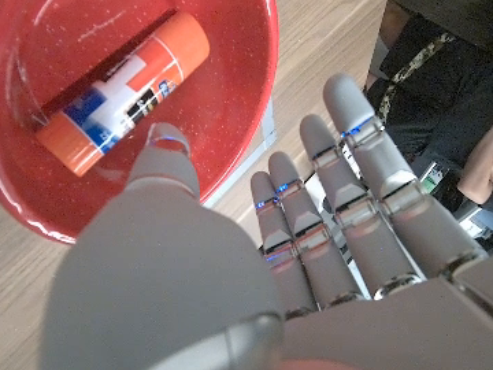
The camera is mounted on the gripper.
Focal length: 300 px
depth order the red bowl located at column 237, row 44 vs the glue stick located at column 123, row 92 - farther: The red bowl.
